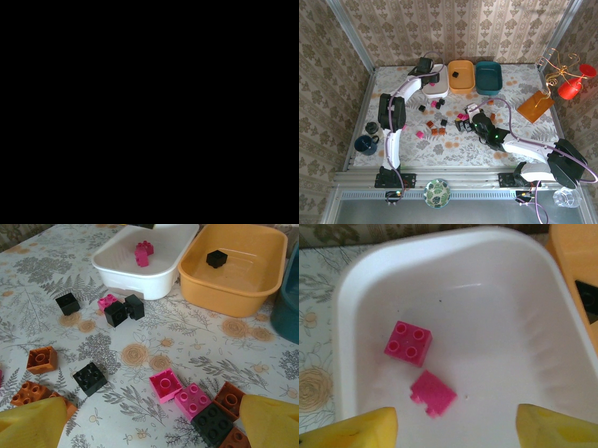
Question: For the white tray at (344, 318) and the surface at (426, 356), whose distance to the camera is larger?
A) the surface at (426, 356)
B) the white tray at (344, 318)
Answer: A

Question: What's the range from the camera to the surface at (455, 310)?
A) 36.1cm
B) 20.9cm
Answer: B

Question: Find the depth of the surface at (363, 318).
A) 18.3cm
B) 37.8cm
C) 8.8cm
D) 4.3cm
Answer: A

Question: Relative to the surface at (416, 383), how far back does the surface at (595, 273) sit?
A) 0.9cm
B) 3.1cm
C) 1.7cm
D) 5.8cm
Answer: D

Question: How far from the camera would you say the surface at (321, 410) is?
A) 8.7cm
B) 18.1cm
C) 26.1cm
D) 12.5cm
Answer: B

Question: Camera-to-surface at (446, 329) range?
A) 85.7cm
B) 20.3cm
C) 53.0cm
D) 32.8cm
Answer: B

